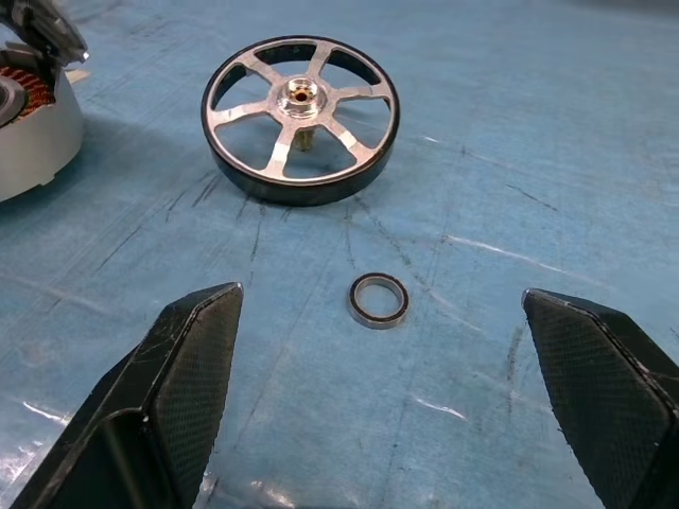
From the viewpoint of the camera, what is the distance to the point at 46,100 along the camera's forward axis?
17.0 centimetres

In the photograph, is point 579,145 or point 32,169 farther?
point 579,145

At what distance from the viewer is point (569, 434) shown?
0.279ft

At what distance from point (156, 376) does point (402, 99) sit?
0.717 feet

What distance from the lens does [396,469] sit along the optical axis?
11.3cm

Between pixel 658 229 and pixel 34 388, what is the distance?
24.7cm

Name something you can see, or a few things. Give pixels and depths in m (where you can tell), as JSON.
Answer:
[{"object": "small metal ring", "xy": [380, 301]}, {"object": "spoked rotor", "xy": [301, 118], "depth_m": 0.174}]

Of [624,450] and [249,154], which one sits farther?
[249,154]

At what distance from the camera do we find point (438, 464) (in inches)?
4.49

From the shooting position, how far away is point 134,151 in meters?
0.20

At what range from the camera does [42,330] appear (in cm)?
13.6

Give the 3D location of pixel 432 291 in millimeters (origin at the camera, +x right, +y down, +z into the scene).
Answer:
(35, 13, 152)

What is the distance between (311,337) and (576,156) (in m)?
0.17

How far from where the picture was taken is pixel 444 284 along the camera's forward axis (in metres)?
0.15

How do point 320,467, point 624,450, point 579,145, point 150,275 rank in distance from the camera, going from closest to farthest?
1. point 624,450
2. point 320,467
3. point 150,275
4. point 579,145

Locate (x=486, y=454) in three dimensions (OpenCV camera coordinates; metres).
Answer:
(0.042, 0.055, 0.116)

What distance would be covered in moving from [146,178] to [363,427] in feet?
0.46

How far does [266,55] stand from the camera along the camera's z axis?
0.20 meters
